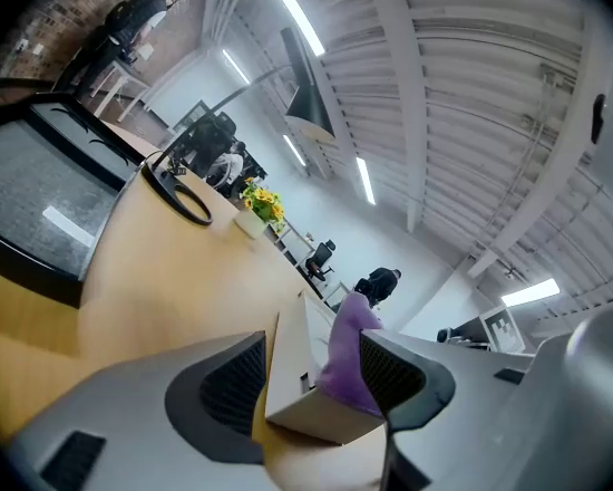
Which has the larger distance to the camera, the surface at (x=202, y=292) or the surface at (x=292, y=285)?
Farther: the surface at (x=292, y=285)
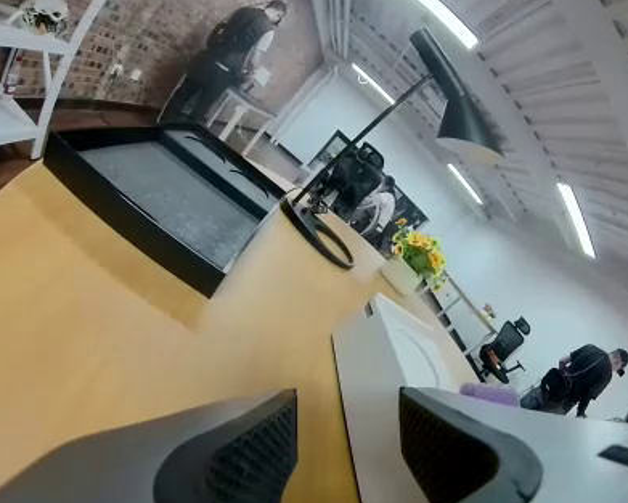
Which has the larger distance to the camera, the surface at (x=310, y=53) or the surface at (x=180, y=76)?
Farther: the surface at (x=310, y=53)
